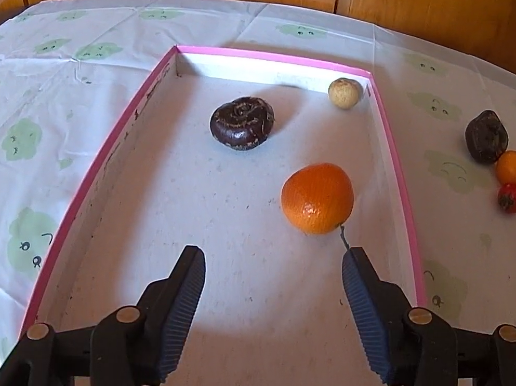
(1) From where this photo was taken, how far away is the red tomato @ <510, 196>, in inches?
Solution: About 8 inches.
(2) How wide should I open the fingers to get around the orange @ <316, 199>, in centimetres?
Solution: About 4 centimetres.
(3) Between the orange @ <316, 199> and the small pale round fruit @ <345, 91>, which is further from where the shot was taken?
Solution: The small pale round fruit.
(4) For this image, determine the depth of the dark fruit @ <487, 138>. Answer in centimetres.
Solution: About 25 centimetres.
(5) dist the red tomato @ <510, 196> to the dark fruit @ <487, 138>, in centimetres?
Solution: About 6 centimetres.
